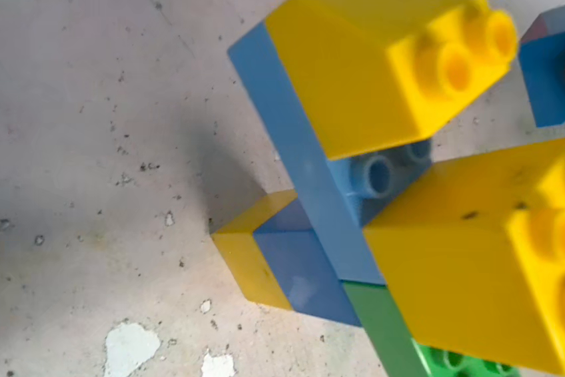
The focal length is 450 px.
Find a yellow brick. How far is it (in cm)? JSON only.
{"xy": [391, 42], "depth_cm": 7.3}
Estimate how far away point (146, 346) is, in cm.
16.7
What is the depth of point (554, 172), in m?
0.082
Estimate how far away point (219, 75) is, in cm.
19.1
